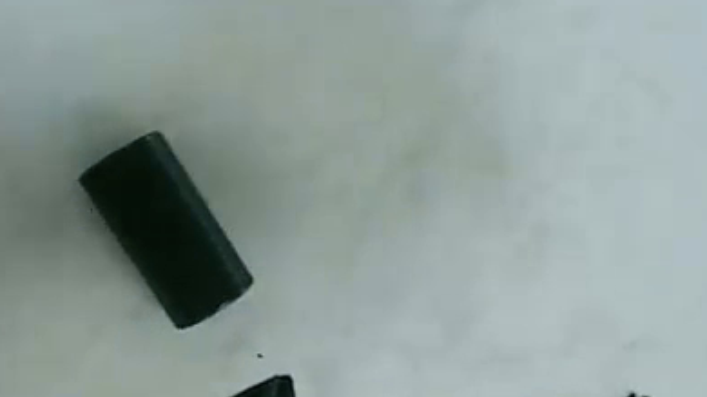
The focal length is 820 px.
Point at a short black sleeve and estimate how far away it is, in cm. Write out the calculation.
Location: (165, 232)
Edge pixels: (116, 151), (218, 310)
Apparent size = √((218 − 116)² + (310 − 151)²) = 189 px
Real size ≈ 3.5 cm
Distance = focal length × real size ÷ apparent size = 820 × 3.5 ÷ 189 = 15.2 cm
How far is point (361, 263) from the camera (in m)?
0.178
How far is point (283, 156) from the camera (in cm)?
17.2
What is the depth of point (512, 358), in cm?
19.1
